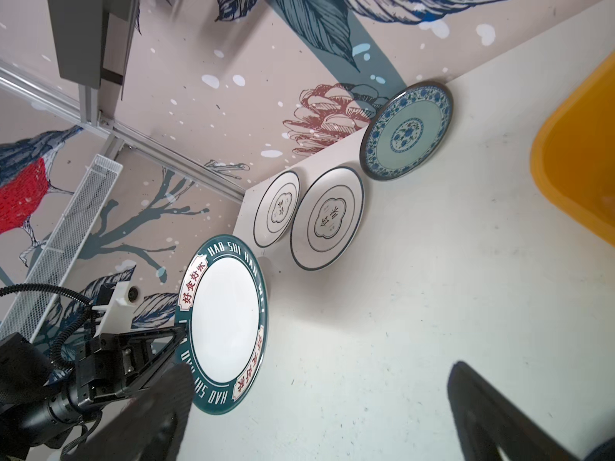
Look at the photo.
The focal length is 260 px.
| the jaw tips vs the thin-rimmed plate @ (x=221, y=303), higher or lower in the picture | lower |
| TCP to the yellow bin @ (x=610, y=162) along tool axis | 14.1 centimetres |
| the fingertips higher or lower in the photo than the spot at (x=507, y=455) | higher |
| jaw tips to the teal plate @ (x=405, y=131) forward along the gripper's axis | 34.5 centimetres |
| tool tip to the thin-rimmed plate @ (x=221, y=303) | 26.2 centimetres |
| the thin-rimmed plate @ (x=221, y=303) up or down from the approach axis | down |
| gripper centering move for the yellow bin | 23.2 centimetres right; 3.8 centimetres up |
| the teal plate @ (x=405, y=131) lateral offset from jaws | 13.2 centimetres right |
